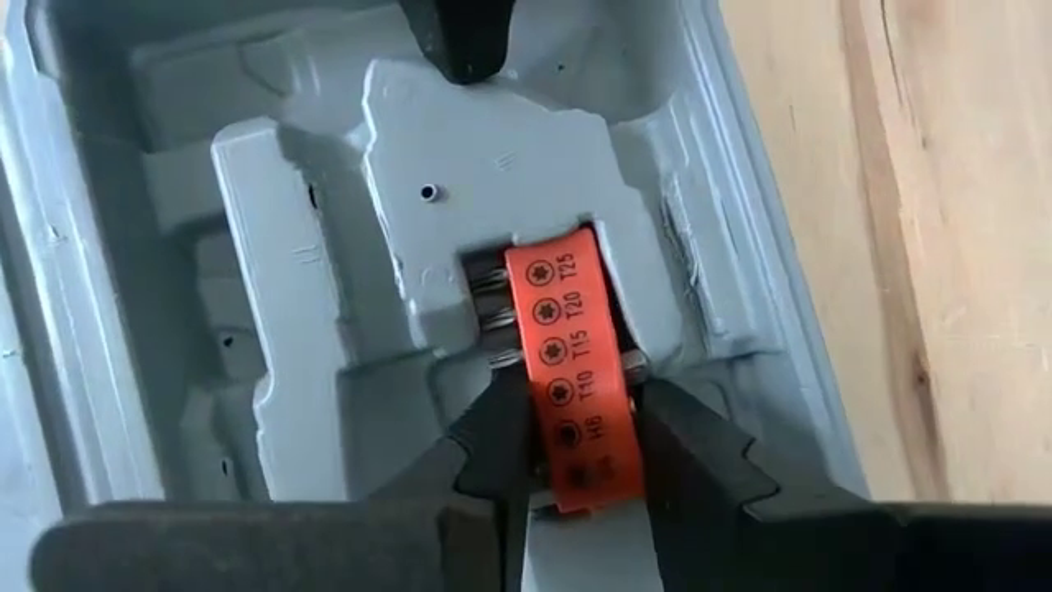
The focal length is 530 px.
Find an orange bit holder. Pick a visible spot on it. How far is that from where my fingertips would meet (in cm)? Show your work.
Where the fingertips would meet: pixel (579, 394), depth ≈ 11.0 cm
Orange bit holder: pixel (566, 356), depth ≈ 8.5 cm
Forward = object depth − fingertip depth = 8.5 − 11.0 = -2.5 cm
Right of the fingertips ≈ -0.4 cm
Down from the fingertips ≈ -1.0 cm
Straight-line distance = √(forward² + right² + down²) = √((-2.5)² + (-0.4)² + (-1.0)²) = 2.7 cm
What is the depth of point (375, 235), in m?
0.086
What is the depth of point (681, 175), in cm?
9.3
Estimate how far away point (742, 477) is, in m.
0.064
